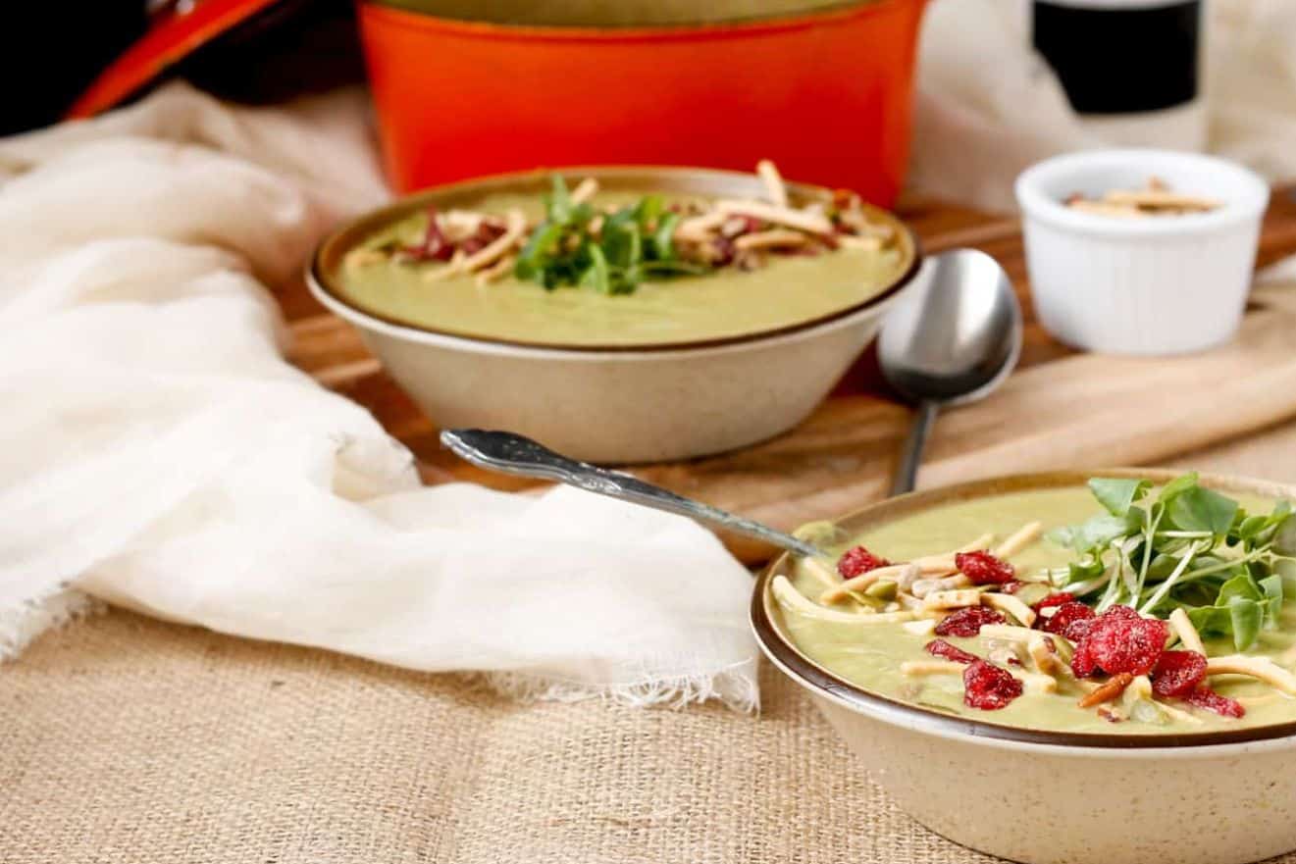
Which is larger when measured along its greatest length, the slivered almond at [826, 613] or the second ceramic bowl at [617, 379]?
second ceramic bowl
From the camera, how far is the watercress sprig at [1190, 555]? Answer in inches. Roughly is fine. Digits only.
26
